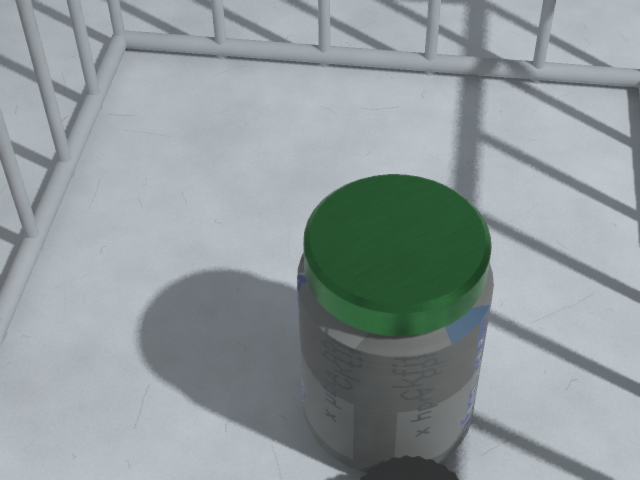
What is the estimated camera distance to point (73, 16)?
48.2 centimetres

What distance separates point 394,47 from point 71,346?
23.5cm

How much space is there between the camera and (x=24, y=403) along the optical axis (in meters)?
0.410

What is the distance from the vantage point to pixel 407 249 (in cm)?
33.0

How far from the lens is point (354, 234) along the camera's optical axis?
0.334m

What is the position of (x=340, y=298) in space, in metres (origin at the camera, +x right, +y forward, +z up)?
(0.006, 0.320, -0.017)

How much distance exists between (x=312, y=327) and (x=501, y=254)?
0.144 m

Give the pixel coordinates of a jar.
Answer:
(392, 318)

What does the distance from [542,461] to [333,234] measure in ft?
0.412

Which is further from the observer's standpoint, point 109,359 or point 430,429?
point 109,359

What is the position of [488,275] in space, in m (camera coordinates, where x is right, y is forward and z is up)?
(0.054, 0.346, -0.011)

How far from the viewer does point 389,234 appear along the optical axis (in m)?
0.334

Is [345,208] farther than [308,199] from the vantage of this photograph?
No

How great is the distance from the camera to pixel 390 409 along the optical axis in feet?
1.144

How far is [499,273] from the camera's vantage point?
45.0 centimetres

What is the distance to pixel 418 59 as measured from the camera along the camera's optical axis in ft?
1.746

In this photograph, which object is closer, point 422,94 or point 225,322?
point 225,322

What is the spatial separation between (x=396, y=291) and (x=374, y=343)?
0.065 ft
